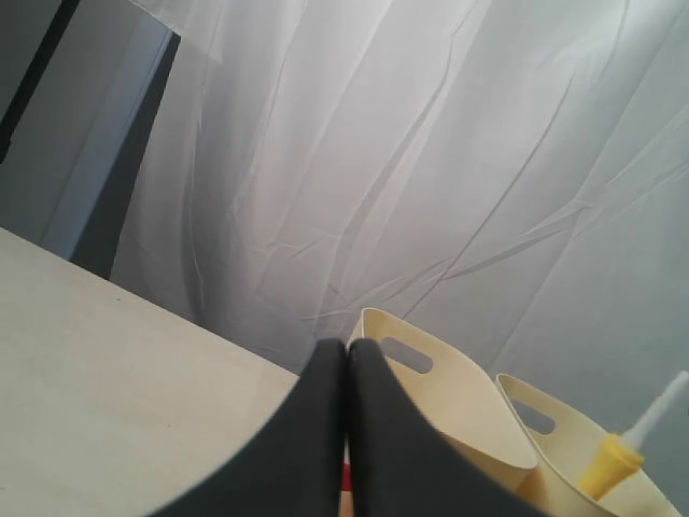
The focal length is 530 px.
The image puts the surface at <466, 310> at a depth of 0.84 meters.
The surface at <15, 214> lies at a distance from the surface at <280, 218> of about 0.60 meters.
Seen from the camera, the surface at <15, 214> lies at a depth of 1.07 meters.
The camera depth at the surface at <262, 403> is 0.61 meters.
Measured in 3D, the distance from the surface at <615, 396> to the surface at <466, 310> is 0.28 meters.
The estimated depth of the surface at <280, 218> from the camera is 0.85 meters.
